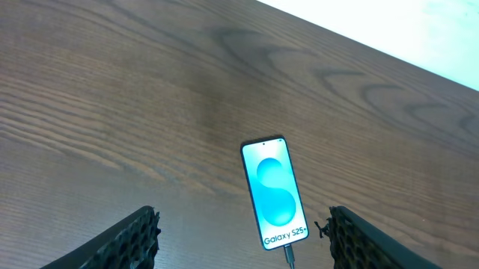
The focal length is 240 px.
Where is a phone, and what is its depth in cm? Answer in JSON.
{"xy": [280, 215], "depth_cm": 35.9}
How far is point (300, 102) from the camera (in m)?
0.42
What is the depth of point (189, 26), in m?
0.40
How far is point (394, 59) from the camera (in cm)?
49.2
